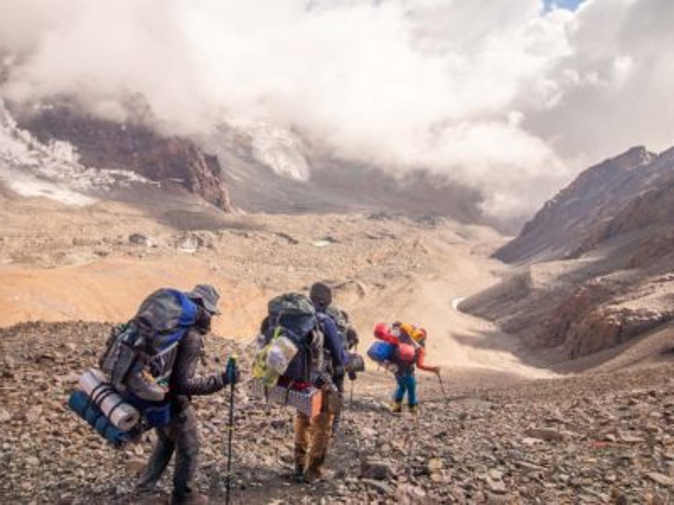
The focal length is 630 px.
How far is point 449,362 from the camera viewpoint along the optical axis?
42.1 meters

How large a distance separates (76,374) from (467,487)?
7609mm

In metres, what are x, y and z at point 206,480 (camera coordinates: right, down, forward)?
(-1.65, 2.88, 7.89)

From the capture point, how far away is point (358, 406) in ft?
45.6

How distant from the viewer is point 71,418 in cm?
979

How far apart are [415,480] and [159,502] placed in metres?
3.09

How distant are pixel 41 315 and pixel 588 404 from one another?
33306 millimetres

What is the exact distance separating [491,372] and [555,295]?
32.6m

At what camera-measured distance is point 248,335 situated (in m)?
48.8

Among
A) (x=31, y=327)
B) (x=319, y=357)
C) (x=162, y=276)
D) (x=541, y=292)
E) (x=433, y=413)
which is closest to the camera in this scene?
(x=319, y=357)

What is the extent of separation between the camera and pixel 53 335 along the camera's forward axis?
1438 cm

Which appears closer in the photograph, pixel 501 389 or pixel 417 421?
pixel 417 421

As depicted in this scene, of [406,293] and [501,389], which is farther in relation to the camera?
[406,293]

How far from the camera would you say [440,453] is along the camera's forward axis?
8924 mm

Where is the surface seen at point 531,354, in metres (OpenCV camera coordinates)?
(14.72, 7.74, 48.30)

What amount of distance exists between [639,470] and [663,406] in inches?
139

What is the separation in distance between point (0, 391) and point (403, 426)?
6.97 meters

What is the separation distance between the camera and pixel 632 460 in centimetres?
820

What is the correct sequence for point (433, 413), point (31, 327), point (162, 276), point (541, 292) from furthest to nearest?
point (541, 292)
point (162, 276)
point (31, 327)
point (433, 413)

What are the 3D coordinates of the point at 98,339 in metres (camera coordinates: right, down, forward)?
(-5.48, 1.99, 14.27)

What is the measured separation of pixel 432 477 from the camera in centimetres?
793

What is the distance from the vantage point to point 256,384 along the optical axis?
7653 mm
